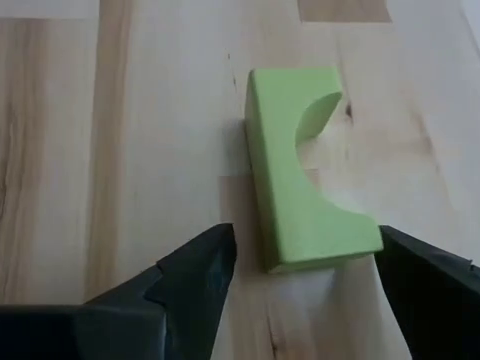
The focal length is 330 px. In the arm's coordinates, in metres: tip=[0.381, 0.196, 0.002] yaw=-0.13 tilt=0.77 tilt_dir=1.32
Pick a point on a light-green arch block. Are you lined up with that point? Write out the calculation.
Light-green arch block: pixel (295, 170)
Spot straight below the gripper: (306, 236)
Offset right in the image ≈ -0.008 m
Offset up in the image ≈ 0.011 m
Image right, in the arm's axes = (cos(yaw), sin(yaw)) = (cos(-0.13), sin(-0.13)) = (0.992, -0.130)
Image up, in the arm's axes = (-sin(yaw), cos(yaw)) = (0.130, 0.992)
Move = offset right · image right + offset up · image up = -0.008 · (0.992, -0.130) + 0.011 · (0.130, 0.992) = (-0.007, 0.012) m
Target = tip + move = (0.381, 0.196) + (-0.007, 0.012) = (0.374, 0.208) m
Length of the move = √((-0.007)² + 0.012²) = 0.014 m
Lined up (within 0.02 m)? 0.014 < 0.02, so yes
